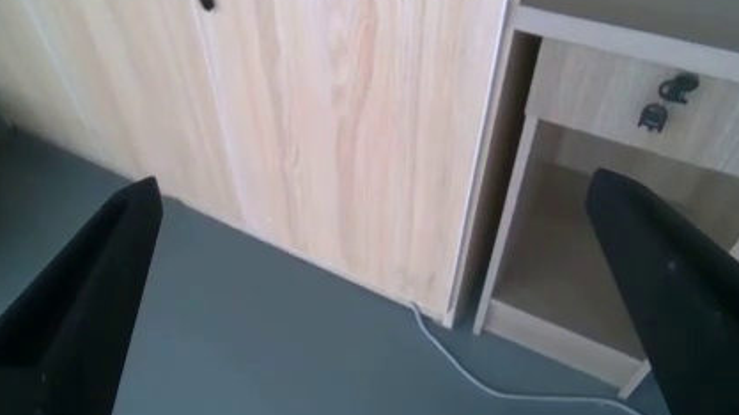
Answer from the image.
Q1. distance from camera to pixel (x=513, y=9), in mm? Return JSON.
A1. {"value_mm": 586}

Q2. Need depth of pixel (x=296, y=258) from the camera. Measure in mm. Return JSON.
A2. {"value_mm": 1105}

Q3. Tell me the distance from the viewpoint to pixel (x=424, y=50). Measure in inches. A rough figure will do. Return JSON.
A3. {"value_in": 26}

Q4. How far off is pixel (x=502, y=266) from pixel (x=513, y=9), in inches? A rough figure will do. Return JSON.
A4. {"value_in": 18}

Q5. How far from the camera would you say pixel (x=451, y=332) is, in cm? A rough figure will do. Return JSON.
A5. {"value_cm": 103}

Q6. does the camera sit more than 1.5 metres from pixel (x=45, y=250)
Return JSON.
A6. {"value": false}

